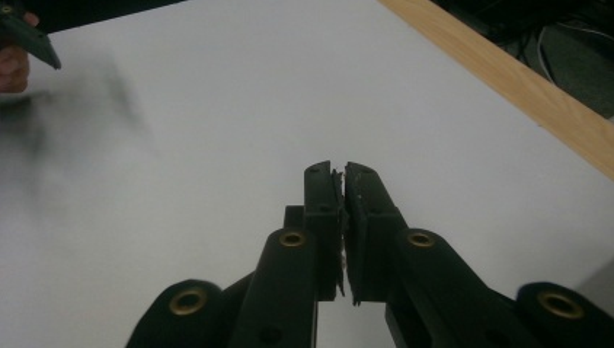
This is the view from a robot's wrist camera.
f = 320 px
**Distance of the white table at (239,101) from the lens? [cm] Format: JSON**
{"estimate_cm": 32.9}

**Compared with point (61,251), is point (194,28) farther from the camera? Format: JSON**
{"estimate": true}

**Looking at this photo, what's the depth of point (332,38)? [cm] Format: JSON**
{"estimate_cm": 39.0}

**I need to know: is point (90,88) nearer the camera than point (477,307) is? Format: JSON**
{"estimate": false}

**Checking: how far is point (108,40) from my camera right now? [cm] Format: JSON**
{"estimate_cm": 38.1}

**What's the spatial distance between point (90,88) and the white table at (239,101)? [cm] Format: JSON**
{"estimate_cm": 16.3}

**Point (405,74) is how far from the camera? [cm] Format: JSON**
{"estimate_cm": 35.5}

